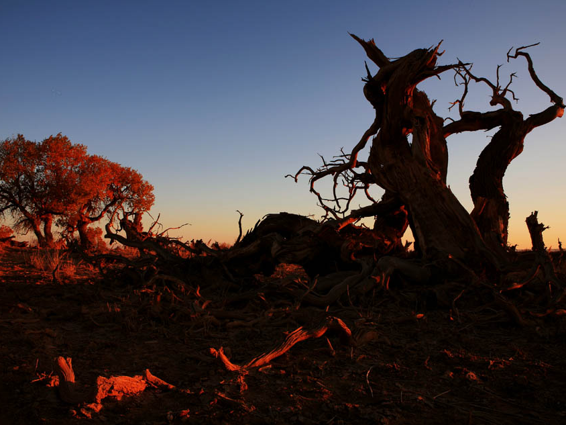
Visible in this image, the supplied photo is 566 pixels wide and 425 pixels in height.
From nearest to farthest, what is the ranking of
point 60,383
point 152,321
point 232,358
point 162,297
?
point 60,383 → point 232,358 → point 152,321 → point 162,297

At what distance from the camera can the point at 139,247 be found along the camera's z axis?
28.4 ft

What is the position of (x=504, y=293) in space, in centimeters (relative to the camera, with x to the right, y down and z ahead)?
(376, 137, 685)

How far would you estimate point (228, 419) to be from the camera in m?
2.82

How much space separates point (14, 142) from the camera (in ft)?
72.8

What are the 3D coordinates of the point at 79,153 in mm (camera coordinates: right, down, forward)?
(-11736, -3402, 23334)

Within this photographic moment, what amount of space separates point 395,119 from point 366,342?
5.15 m

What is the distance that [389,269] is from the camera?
699 centimetres

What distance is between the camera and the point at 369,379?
3571 mm

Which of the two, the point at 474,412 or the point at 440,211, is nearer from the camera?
the point at 474,412

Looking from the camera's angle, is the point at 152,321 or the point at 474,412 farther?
the point at 152,321

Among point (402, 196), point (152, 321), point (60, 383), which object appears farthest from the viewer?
point (402, 196)

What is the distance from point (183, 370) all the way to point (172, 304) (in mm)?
2310

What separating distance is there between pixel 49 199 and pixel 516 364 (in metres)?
24.0

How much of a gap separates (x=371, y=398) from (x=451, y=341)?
1975 millimetres

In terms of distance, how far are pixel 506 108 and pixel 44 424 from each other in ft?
33.3

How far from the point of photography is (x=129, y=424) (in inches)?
108

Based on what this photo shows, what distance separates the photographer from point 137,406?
297 cm

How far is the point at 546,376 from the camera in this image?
367cm

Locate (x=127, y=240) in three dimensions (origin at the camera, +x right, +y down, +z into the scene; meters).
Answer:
(-3.35, 0.61, 8.74)

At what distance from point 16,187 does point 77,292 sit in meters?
19.2

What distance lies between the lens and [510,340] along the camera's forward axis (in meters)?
4.82

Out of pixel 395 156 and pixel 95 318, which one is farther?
pixel 395 156
